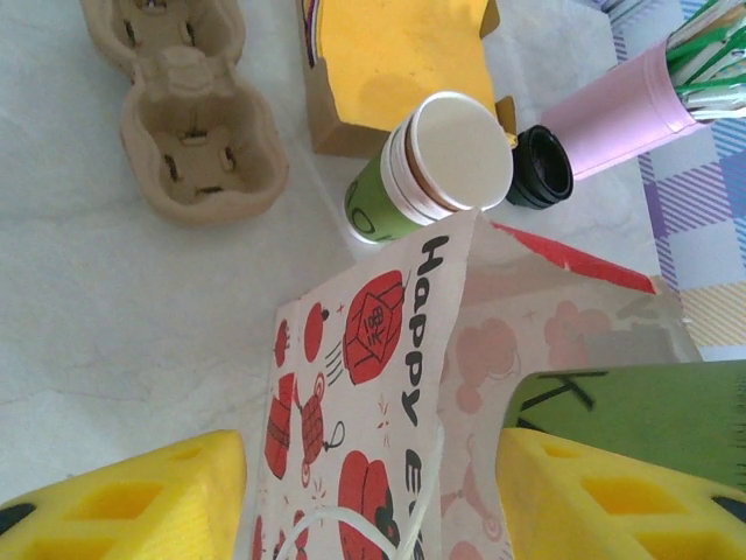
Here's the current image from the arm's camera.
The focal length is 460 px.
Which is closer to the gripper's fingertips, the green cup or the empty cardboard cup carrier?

The green cup — that one's closer.

